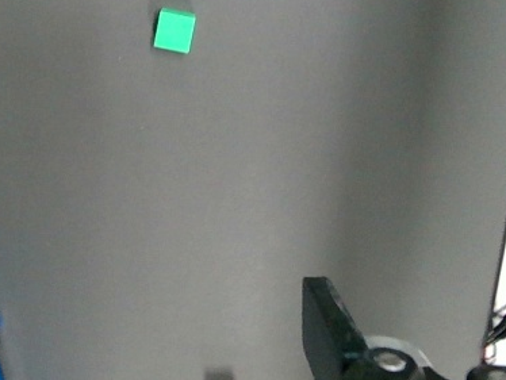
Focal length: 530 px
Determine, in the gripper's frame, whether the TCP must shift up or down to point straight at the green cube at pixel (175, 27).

Up

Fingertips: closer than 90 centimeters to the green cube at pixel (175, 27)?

Yes

